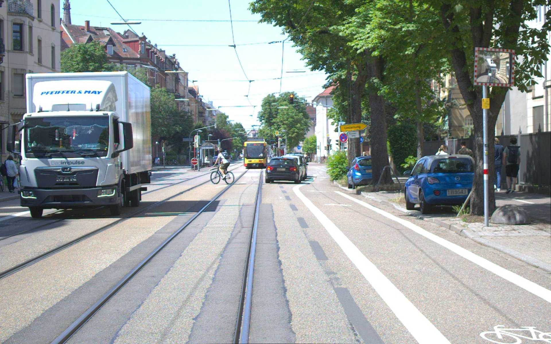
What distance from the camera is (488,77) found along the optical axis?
18.4m

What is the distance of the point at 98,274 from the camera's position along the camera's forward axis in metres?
12.1

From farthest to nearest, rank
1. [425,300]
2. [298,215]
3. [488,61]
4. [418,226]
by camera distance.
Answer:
[298,215]
[418,226]
[488,61]
[425,300]

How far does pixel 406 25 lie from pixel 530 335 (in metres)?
20.6

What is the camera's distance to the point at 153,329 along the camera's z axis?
8274 mm

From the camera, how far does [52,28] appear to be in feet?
256

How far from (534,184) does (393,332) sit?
2610 centimetres

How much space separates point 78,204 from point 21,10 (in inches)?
1811

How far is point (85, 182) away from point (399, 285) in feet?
45.7

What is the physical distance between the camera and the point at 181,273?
12213mm

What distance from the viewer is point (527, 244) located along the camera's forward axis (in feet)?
52.9

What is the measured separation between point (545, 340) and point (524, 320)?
2.98ft

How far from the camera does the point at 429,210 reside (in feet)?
81.7

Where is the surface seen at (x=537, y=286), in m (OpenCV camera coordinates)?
(3.05, 1.35, 11.33)

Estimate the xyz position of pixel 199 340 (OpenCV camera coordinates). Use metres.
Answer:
(-0.59, 1.36, 7.82)

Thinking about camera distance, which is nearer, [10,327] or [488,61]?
[10,327]

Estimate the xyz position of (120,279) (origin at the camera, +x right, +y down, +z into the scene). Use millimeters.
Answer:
(-1807, 1301, 11629)

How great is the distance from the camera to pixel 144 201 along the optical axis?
94.6 feet

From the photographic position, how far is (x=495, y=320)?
9.06 meters

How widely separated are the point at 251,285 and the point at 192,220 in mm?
10545

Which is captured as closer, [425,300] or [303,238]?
[425,300]

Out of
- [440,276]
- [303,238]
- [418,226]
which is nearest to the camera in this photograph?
[440,276]

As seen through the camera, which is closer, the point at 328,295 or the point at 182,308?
the point at 182,308
